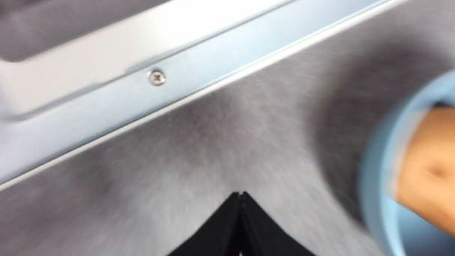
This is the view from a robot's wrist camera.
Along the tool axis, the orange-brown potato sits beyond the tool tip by 4 cm.
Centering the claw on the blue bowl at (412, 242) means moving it 10 cm to the right and 6 cm down.
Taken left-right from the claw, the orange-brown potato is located 9 cm to the right.
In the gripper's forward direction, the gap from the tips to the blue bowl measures 6 cm.
